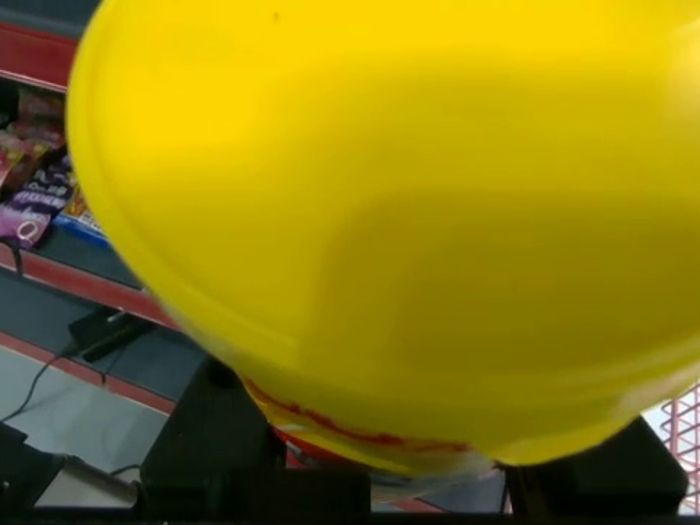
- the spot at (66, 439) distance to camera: 1.075 m
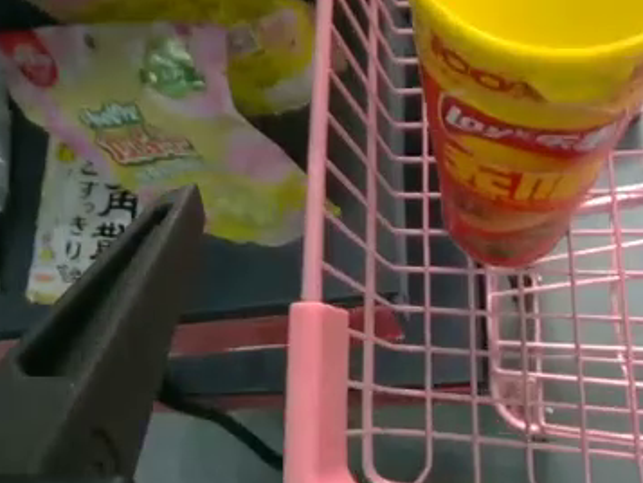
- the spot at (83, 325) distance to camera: 0.091 m
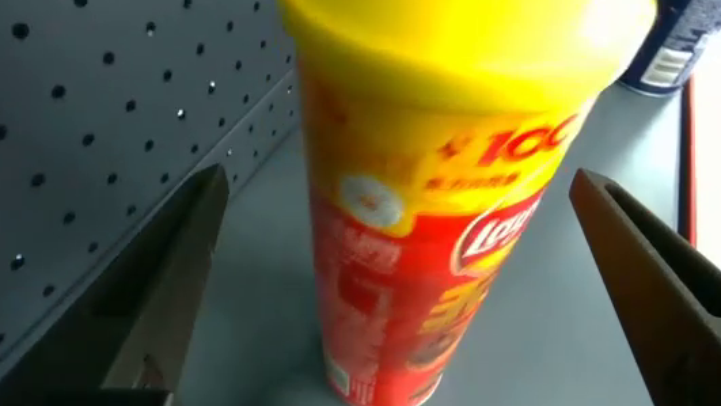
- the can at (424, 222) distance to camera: 0.106 m
